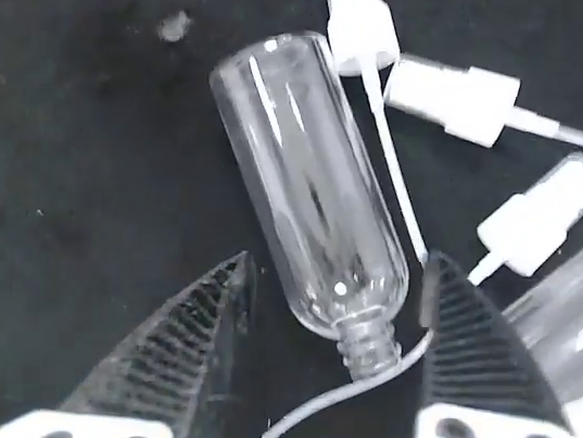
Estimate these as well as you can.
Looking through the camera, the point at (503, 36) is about 176 mm away.
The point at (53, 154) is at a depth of 187 mm.
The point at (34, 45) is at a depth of 186 mm.
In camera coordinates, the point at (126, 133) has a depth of 185 mm.
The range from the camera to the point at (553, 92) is 174 mm.
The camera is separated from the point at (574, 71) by 174 mm.
